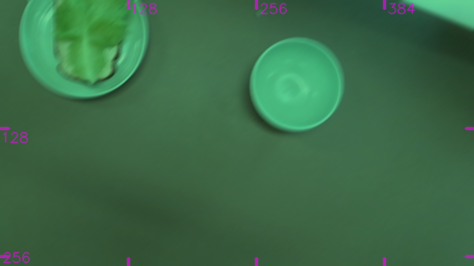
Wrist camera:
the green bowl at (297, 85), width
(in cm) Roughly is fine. 13
